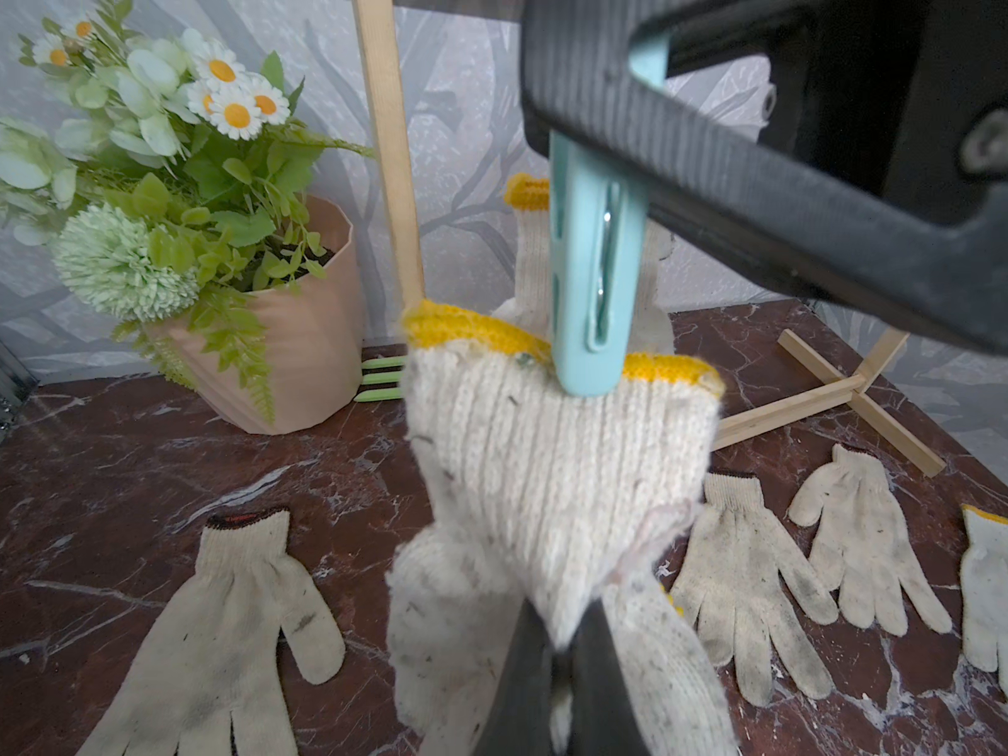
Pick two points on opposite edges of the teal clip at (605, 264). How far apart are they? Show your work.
Real size ≈ 1.6 cm
Edges: (551, 264), (639, 264)
Size in the image = 639 − 551 = 88 px
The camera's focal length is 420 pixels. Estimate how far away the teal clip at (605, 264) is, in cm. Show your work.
Depth = focal length × real size ÷ size in the image = 420 × 1.6 ÷ 88 = 7.6 cm
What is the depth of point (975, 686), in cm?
38.2
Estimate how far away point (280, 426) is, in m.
0.449
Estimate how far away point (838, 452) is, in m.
0.543
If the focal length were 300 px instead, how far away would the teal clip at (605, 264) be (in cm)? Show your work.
Depth = focal length × real size ÷ size in the image = 300 × 1.6 ÷ 88 = 5.5 cm
